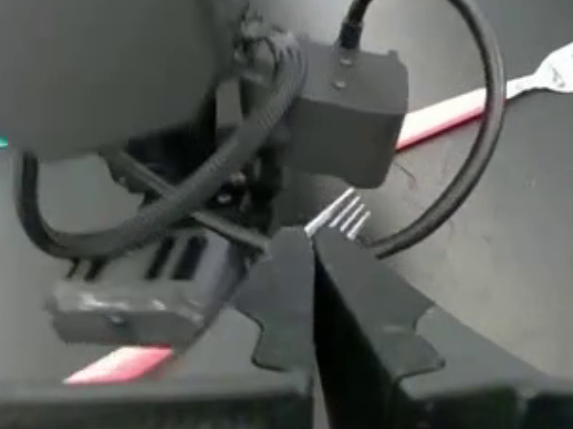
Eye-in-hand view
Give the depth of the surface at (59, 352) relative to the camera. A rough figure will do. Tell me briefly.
I'd estimate 0.36 meters.

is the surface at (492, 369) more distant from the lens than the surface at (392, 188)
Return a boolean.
False

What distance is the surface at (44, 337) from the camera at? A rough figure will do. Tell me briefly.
About 0.36 meters from the camera.

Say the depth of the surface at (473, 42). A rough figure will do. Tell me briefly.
0.37 meters or so.

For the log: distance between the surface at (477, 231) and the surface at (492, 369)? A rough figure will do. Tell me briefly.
Straight line: 0.29 meters.

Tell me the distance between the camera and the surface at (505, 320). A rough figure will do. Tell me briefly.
About 0.33 meters.

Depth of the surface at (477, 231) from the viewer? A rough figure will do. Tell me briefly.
Its depth is about 0.34 meters.

